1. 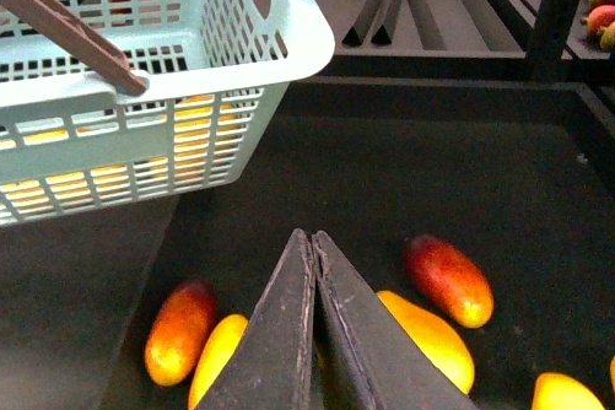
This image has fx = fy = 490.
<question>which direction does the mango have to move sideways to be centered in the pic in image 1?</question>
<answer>Right.</answer>
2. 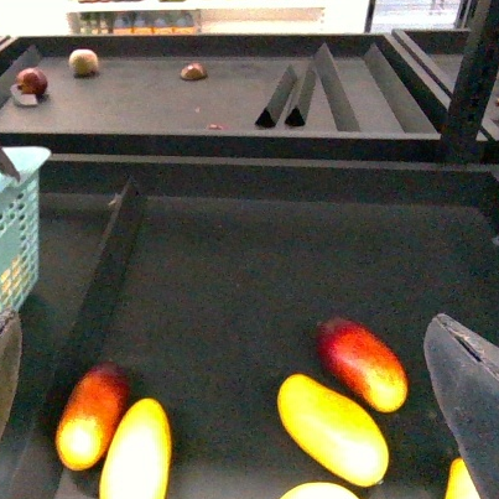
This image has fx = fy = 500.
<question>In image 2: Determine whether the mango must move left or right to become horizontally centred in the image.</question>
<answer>Left.</answer>
